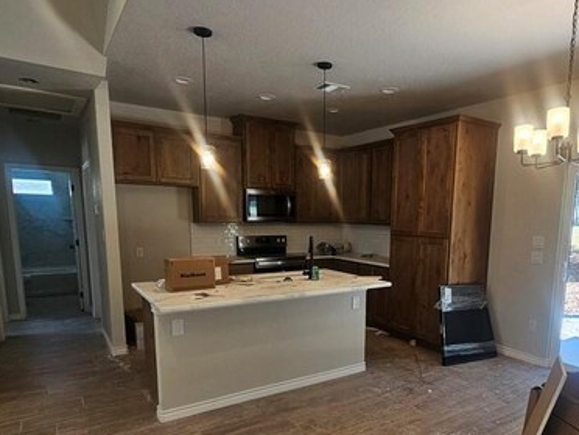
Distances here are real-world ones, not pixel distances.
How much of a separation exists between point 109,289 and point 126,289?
916 mm

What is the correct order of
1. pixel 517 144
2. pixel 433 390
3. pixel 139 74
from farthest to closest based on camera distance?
pixel 139 74 > pixel 433 390 > pixel 517 144

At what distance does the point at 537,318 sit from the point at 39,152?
6668mm

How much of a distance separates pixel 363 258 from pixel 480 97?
254 cm

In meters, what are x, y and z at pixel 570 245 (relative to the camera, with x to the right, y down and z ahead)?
(2.71, 0.27, 3.55)

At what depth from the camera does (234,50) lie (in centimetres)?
338

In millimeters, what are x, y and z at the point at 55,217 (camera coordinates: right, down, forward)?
(-5306, 128, 10072)

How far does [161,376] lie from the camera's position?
2862 mm

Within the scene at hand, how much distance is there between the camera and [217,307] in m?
2.94

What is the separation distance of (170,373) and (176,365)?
7 cm

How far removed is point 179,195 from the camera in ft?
18.1

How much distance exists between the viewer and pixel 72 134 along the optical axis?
6413 millimetres

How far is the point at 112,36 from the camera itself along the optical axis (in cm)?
329

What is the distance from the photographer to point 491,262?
4.26 metres

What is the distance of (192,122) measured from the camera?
18.4ft

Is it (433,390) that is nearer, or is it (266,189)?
(433,390)

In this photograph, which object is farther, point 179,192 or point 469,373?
point 179,192

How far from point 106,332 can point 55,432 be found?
2059mm

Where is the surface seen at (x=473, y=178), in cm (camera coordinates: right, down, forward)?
(198, -39, 414)

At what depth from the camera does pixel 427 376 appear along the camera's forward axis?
3.47 meters

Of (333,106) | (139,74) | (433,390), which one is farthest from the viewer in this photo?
(333,106)

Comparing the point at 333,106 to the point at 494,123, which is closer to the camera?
the point at 494,123

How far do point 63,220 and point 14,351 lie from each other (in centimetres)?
619
